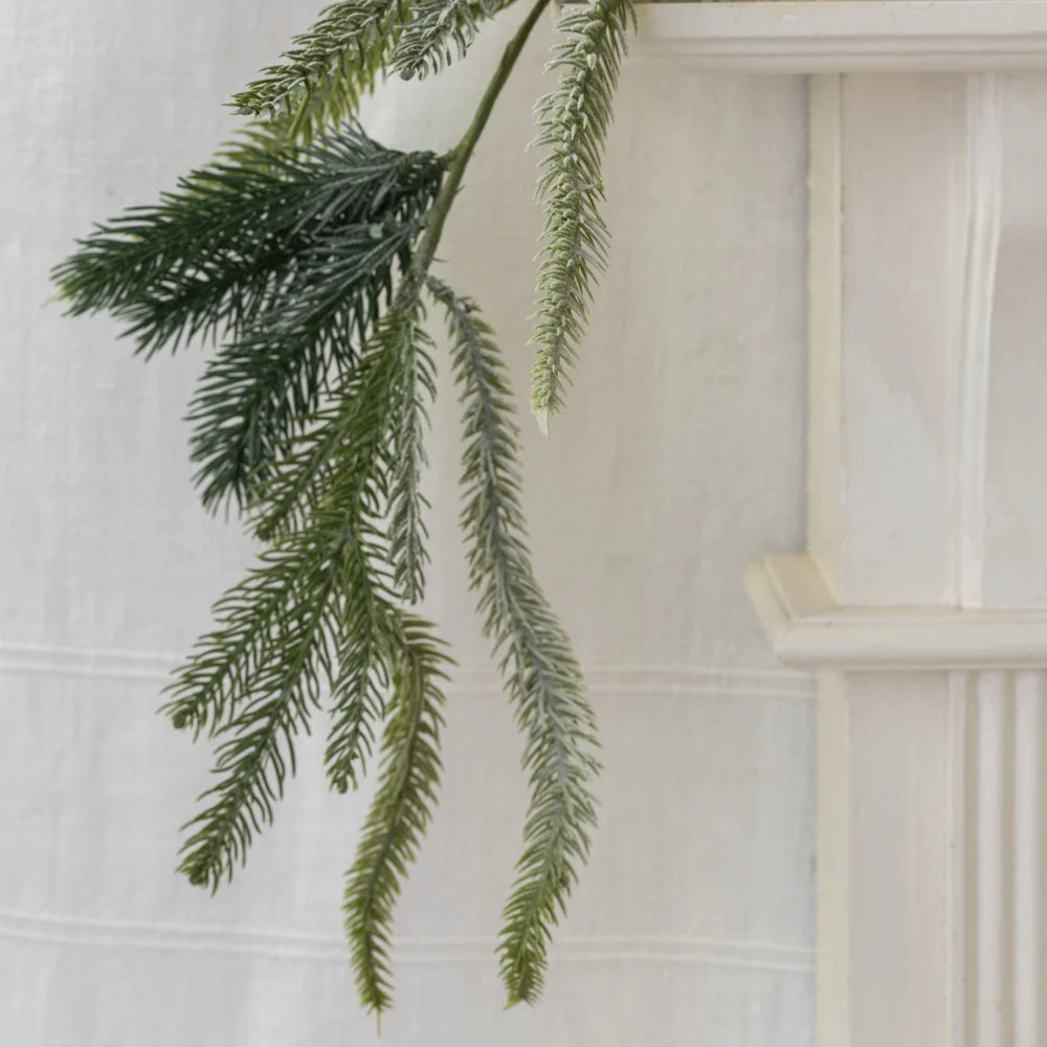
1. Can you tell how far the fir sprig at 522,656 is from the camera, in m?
0.649
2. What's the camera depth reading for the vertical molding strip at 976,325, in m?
0.671
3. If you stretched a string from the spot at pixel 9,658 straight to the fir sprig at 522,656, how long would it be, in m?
0.268
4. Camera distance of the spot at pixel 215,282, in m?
0.658
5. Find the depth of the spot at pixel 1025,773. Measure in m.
0.690
